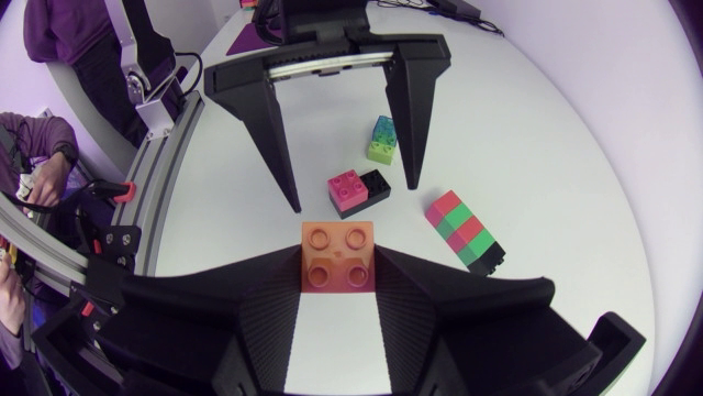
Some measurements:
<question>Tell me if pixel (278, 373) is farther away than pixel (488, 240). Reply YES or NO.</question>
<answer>NO</answer>
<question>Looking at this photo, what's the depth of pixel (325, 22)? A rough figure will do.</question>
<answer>Approx. 116mm</answer>
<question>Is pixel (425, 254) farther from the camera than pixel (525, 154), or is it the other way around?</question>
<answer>Pixel (525, 154)</answer>
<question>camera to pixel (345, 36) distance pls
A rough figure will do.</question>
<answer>Approx. 123mm</answer>
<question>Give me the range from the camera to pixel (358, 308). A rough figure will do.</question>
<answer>Approx. 223mm</answer>
